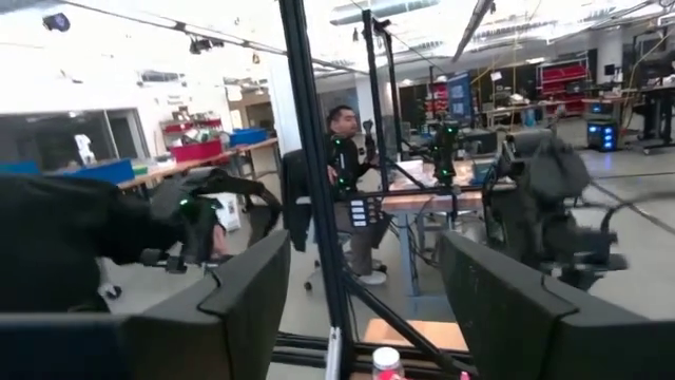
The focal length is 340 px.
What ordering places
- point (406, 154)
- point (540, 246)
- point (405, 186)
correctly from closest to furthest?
point (540, 246)
point (405, 186)
point (406, 154)

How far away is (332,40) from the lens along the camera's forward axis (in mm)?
4372

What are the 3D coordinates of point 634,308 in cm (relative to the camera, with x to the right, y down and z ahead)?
(176.3, 71.5, 200.5)

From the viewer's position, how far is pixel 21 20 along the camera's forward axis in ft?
12.452

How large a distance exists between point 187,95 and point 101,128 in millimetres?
1196

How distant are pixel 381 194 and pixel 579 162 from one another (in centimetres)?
169.0

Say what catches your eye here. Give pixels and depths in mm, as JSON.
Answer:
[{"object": "seated person", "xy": [343, 124], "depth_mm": 2193}]

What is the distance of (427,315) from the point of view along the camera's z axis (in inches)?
81.72

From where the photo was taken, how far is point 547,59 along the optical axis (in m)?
5.101

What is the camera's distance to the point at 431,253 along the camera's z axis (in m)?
2.649

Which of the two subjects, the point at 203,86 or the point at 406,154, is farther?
the point at 203,86

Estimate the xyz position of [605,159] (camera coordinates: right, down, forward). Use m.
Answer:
(3.930, -0.402, 4.934)

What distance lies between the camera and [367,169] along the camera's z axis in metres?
2.444

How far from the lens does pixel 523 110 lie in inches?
208.25

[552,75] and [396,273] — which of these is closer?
[396,273]

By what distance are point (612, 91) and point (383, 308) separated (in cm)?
616.9

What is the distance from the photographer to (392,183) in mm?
2241

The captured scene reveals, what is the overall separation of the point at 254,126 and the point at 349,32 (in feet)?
7.000
